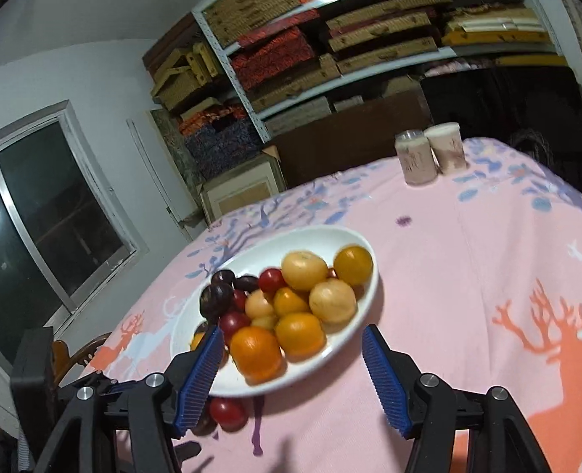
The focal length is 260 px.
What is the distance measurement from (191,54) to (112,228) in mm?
1241

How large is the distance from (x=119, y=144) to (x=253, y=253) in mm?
1492

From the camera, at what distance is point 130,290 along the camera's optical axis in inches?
49.25

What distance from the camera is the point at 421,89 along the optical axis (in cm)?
100.0

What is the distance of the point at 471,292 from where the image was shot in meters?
0.183

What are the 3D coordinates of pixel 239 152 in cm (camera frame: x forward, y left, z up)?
(162.0, 33.3, 55.4)

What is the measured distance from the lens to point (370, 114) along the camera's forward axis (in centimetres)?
116.8

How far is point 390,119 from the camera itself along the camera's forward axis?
1.137m

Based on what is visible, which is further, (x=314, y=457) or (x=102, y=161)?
(x=102, y=161)

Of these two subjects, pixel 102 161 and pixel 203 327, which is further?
pixel 102 161

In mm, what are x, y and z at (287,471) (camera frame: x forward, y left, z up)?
(122, 3, -159)

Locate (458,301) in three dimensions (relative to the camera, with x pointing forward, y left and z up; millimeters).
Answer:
(185, -144, -53)

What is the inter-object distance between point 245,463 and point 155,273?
1496 mm

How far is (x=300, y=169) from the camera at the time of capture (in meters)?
1.428

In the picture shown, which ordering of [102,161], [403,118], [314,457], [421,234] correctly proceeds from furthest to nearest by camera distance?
[102,161] → [403,118] → [421,234] → [314,457]

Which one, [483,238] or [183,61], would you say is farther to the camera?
[183,61]

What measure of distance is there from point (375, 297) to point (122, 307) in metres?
1.418

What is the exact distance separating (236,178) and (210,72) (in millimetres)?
749

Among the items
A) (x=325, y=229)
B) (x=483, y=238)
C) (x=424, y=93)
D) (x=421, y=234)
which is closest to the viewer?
(x=483, y=238)

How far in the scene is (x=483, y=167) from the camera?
36.0 centimetres

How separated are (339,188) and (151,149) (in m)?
1.472

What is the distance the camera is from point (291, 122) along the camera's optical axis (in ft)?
4.542

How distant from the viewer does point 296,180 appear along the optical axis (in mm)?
1461
